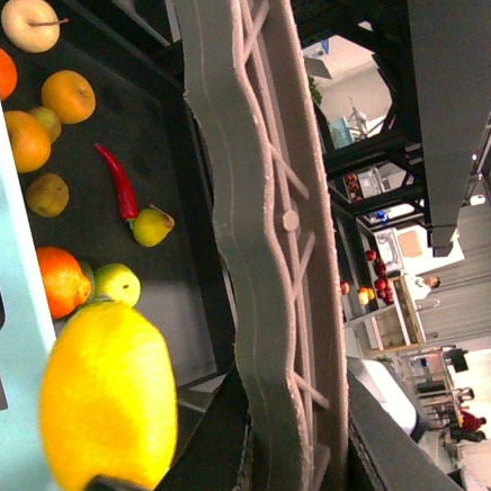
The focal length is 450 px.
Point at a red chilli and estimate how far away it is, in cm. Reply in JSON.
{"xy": [118, 182], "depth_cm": 80.8}
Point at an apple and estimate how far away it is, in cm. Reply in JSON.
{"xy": [30, 20], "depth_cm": 64.7}
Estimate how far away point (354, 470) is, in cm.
6.9
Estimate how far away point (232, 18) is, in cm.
6.3
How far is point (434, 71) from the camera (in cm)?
51.2
